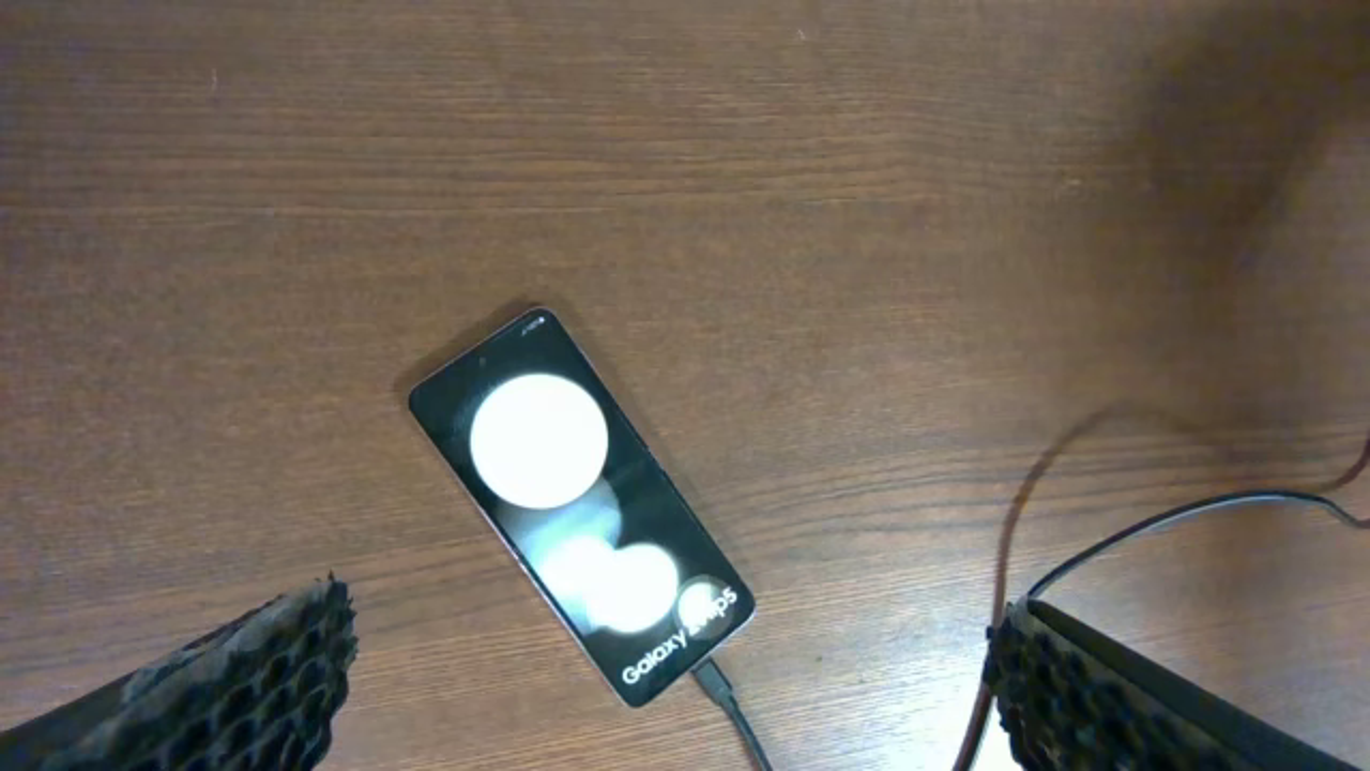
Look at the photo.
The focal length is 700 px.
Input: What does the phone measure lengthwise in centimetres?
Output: 16.2
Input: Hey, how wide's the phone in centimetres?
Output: 7.0
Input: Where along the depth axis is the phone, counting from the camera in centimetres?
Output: 29.2
